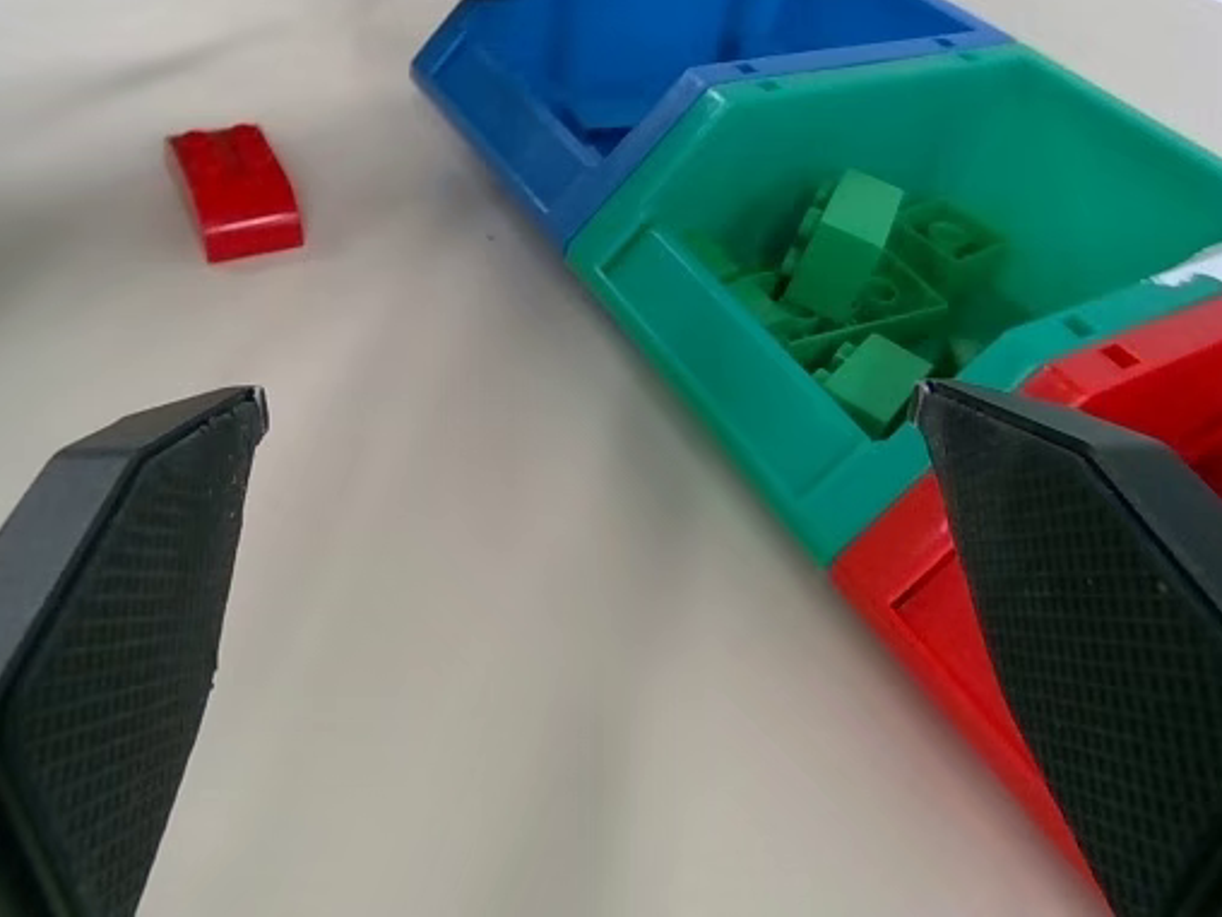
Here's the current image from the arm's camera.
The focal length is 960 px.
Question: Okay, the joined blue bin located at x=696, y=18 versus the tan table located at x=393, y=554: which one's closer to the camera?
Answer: The tan table

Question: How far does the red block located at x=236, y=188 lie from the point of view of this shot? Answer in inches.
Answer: 12.2 inches

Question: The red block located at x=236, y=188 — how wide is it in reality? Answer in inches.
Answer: 1.3 inches

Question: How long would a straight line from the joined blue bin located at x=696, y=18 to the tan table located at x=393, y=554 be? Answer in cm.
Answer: 26.3 centimetres

